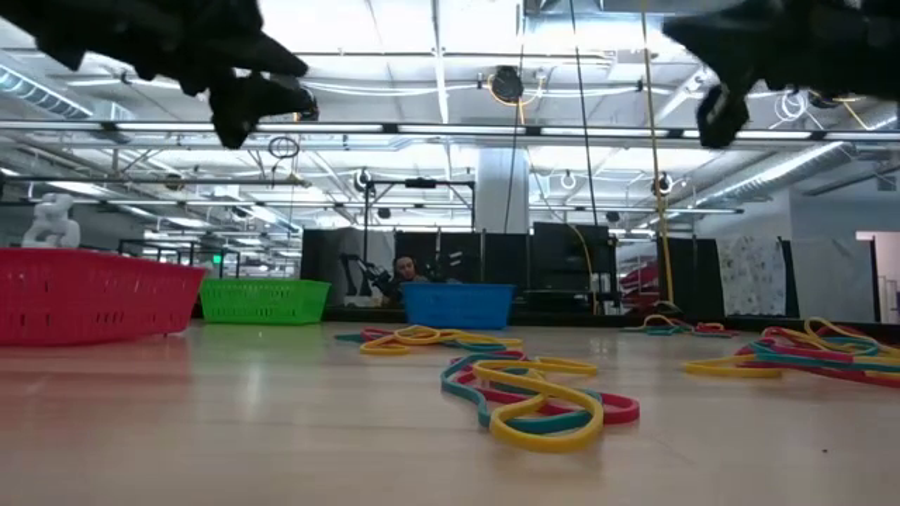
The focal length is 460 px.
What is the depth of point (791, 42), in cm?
36.2
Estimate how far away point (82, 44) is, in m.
0.38
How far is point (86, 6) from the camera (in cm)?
35.9
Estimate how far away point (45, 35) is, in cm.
36.8
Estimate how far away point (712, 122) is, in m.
0.43
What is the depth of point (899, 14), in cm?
36.2
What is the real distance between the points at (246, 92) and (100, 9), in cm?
11.6
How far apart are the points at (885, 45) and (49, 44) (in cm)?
64.2
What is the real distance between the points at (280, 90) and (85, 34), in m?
0.15
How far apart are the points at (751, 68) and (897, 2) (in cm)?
11.1
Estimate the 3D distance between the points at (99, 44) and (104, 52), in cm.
1.0
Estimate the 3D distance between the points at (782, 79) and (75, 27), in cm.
56.4
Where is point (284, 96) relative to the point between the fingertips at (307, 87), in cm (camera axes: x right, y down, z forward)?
-2.5, 0.1, 1.8
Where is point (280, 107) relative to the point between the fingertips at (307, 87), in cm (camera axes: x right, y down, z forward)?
-2.7, 1.3, 1.2
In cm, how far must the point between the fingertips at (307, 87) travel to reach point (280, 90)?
3.8
